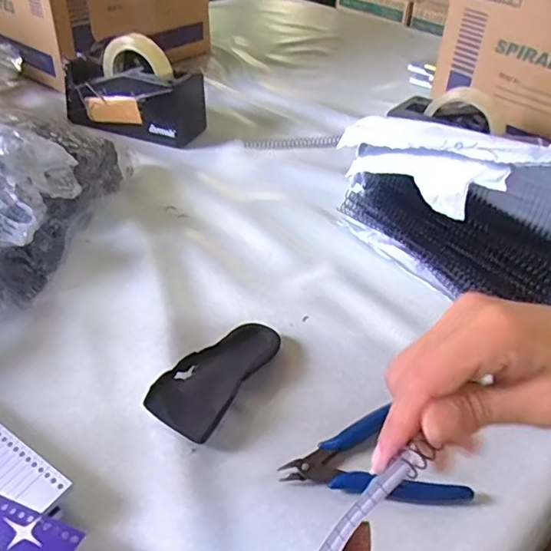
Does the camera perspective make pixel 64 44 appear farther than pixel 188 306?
Yes

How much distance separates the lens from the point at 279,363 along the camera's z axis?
0.440m

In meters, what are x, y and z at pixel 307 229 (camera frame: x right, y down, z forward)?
(0.036, -0.052, 0.592)

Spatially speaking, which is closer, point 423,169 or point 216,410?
point 216,410

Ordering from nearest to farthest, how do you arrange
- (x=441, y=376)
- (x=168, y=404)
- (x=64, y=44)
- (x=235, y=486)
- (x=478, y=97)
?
(x=441, y=376)
(x=235, y=486)
(x=168, y=404)
(x=478, y=97)
(x=64, y=44)

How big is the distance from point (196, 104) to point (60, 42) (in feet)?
0.834

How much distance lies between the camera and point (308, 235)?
1.916 ft

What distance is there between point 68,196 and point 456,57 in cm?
50.5

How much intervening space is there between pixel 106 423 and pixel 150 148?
0.443m

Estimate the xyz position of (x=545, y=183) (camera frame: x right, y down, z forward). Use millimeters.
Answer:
(267, -91, 525)

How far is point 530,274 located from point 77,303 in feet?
1.383

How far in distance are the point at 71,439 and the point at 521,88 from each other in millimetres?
606

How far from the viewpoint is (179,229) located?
58.2 centimetres

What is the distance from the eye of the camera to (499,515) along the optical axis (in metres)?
0.341

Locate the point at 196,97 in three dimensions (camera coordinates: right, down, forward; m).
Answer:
(-0.109, -0.244, 0.727)

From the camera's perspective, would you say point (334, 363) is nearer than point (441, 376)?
No

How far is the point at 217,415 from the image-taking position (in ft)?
1.253

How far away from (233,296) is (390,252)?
0.557 ft

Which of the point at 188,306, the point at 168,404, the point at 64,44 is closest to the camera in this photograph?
the point at 168,404

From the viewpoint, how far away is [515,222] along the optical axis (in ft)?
1.820

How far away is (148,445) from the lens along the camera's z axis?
0.377m

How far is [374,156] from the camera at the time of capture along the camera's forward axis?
1.710ft

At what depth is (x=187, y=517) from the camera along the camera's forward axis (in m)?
0.335
